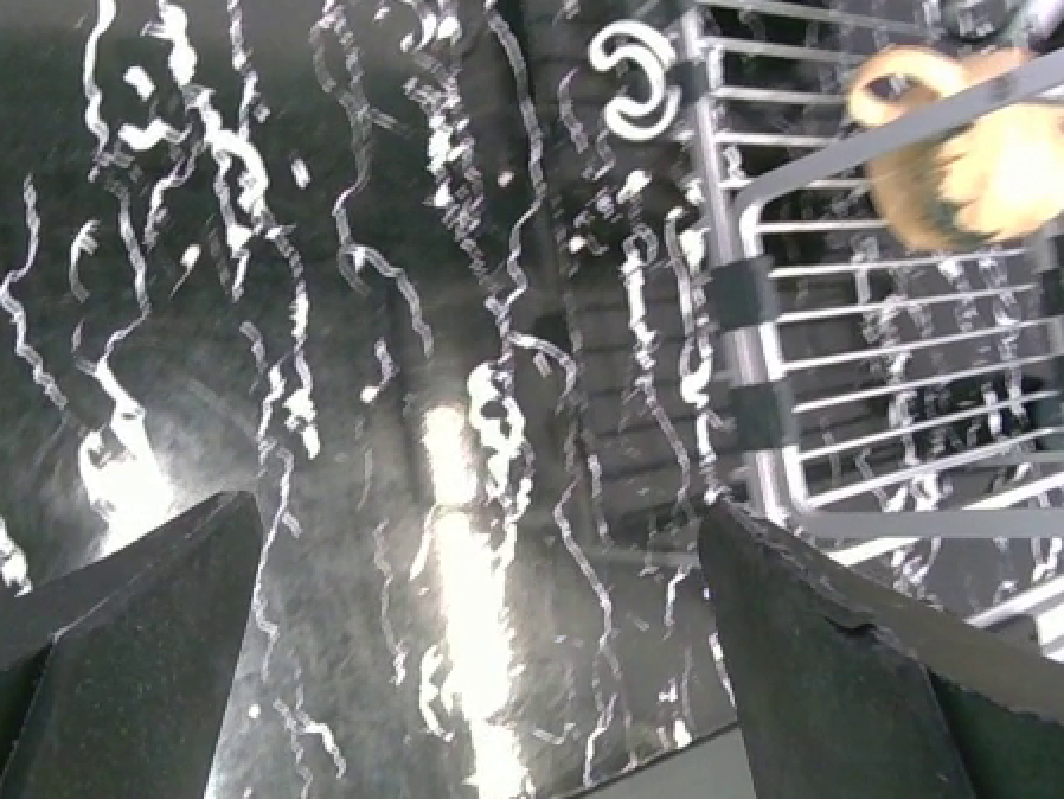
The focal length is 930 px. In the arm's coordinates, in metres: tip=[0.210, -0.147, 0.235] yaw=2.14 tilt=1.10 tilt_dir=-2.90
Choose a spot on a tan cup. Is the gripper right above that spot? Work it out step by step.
Tan cup: at (986, 186)
Spot straight below the gripper: (151, 520)
Gap right in the picture ≈ 0.371 m
Gap up in the picture ≈ 0.173 m
Picture right, in the arm's axes = (cos(yaw), sin(yaw)) = (cos(2.14), sin(2.14)) = (-0.539, 0.842)
Picture up, in the arm's axes = (-sin(yaw), cos(yaw)) = (-0.842, -0.539)
Move = gap right · picture right + gap up · picture up = 0.371 · (-0.539, 0.842) + 0.173 · (-0.842, -0.539) = (-0.346, 0.219) m
Goal = tip + move = (0.210, -0.147) + (-0.346, 0.219) = (-0.136, 0.072) m
Length of the move = √((-0.346)² + 0.219²) = 0.409 m
Lined up (within 0.02 m)? 0.409 ≥ 0.02, so no
